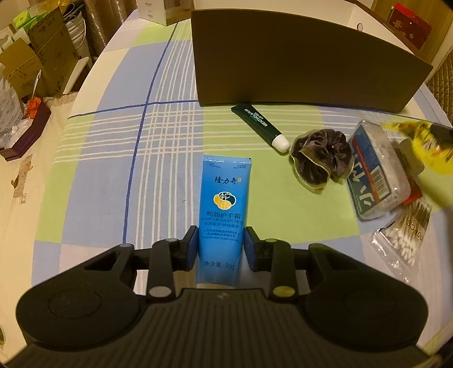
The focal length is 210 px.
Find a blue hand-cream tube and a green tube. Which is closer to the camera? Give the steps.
Blue hand-cream tube: at (223, 198), depth: about 13.0 cm
Green tube: at (259, 124), depth: about 21.6 cm
Comparison: 13.0 < 21.6
Closer: blue hand-cream tube
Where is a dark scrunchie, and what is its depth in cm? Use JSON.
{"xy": [320, 158], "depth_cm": 16.8}
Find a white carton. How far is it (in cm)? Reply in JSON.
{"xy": [153, 11], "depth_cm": 33.2}
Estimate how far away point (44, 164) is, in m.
0.502
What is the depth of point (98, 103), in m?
0.244
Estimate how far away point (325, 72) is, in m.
0.195
